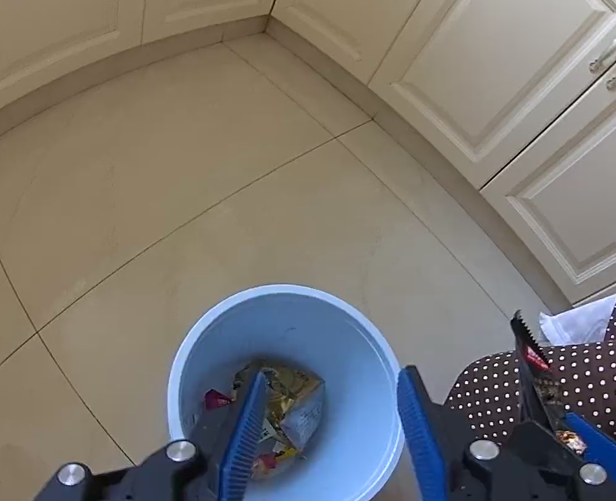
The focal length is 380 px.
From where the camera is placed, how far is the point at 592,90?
1.835ft

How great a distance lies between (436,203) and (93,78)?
3.047 ft

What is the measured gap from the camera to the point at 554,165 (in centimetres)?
71.2

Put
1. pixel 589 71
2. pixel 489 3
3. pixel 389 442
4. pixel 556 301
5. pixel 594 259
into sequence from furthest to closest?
pixel 556 301
pixel 594 259
pixel 489 3
pixel 589 71
pixel 389 442

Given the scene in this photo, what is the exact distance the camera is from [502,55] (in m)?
0.667

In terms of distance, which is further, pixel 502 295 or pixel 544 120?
pixel 502 295

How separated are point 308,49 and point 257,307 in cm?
91.7

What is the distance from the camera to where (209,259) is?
669 mm

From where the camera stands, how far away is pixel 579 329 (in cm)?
39.8

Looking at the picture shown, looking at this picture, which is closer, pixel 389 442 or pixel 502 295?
pixel 389 442

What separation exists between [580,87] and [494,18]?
23.2cm

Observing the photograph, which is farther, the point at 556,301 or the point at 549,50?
the point at 556,301

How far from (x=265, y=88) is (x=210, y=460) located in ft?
3.294

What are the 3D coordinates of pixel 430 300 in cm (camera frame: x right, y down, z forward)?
(26.5, 10.6, 78.8)

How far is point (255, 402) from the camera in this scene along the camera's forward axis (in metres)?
0.104

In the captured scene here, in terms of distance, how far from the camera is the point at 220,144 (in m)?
0.806

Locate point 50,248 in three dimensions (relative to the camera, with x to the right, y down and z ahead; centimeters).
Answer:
(-46.9, -1.5, 57.4)

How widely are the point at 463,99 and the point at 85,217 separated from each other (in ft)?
2.795

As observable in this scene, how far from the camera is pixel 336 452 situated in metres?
0.448

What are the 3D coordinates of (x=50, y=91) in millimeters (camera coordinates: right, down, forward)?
(-592, -377, 665)

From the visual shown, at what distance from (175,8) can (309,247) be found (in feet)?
2.240

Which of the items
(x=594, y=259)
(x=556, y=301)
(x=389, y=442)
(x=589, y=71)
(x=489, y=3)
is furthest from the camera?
(x=556, y=301)

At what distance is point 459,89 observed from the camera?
78.8cm
